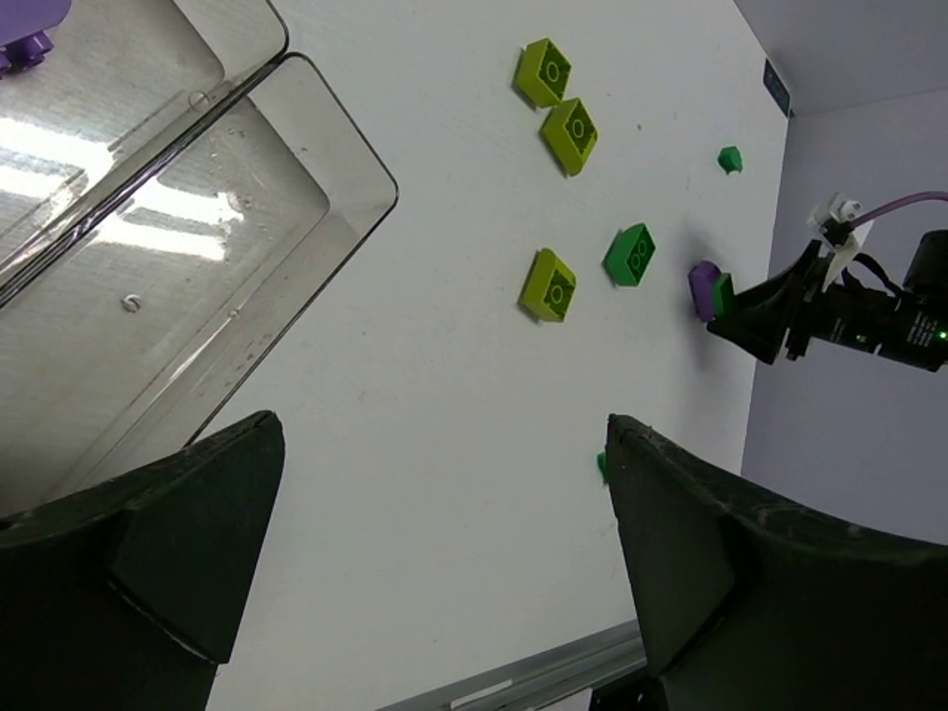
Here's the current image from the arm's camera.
Should the gripper translate right or left in the image frame to decrease separation from the green brick at (630,255)?
Answer: right
In this frame, does nudging the small green lego at (551,282) right put more distance between it and the gripper? Yes or no?
Answer: yes
Would advancing the gripper 51 cm along its pointing direction carry the fingertips beyond the point level with the small green lego at (551,282)? Yes or no?
Answer: yes
